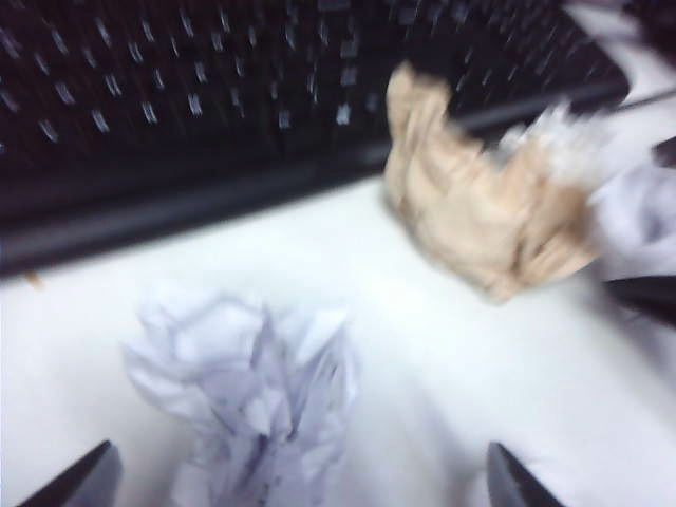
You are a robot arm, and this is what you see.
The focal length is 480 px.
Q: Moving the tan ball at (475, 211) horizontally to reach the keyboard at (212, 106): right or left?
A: left
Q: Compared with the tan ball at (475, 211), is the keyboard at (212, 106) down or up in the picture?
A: up
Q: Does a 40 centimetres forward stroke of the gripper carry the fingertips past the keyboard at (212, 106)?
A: yes
